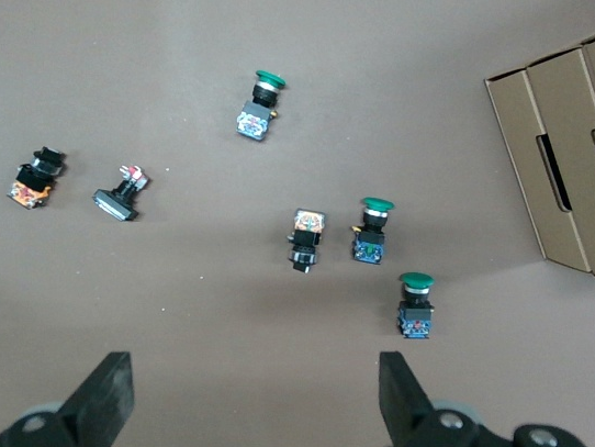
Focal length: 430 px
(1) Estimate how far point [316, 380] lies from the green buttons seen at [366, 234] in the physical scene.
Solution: approximately 21.1 centimeters
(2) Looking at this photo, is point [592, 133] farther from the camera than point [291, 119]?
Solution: no
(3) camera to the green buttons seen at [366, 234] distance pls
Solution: approximately 52.4 centimeters
